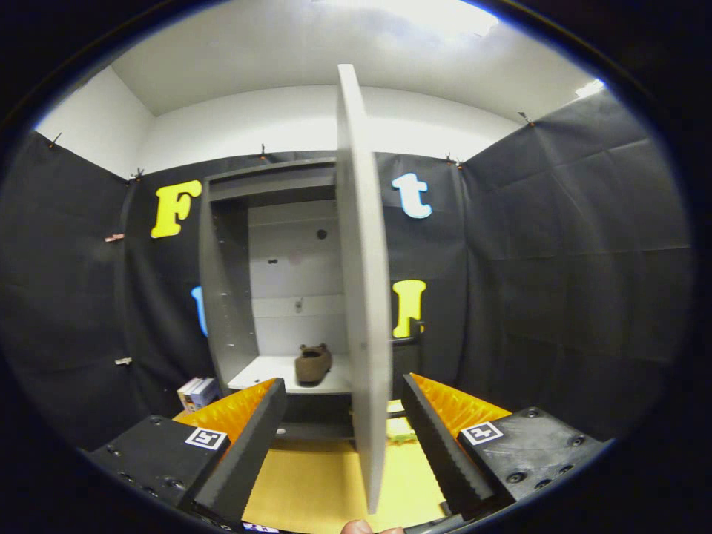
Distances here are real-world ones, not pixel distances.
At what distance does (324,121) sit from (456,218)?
876 mm

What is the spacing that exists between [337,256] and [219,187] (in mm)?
447

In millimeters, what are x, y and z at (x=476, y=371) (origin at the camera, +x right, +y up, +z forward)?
(592, -571, 970)

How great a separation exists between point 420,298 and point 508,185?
0.68 meters

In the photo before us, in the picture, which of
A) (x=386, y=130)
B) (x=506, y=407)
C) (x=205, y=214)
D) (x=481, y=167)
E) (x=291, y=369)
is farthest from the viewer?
(x=386, y=130)

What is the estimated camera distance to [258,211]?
792mm

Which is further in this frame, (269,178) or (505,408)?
(505,408)

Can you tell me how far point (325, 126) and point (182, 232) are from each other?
91.2 centimetres

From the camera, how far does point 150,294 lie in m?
0.80

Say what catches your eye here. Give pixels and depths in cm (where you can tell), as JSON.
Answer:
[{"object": "cabinet", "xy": [226, 297], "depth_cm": 58.9}, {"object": "box", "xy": [198, 391], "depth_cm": 51.9}, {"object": "door", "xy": [363, 297]}, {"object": "shoe", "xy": [313, 363], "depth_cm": 53.1}]

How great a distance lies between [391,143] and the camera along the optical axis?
1.10 meters

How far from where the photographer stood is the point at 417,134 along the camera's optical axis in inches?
44.23

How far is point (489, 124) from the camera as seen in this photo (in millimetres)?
1208

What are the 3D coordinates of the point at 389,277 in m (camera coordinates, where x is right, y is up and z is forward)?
(0.146, -0.049, 1.042)

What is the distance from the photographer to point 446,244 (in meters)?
1.08

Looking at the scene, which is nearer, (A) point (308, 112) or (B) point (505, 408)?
(B) point (505, 408)

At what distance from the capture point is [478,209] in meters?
0.99

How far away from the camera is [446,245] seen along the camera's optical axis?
107.6 centimetres
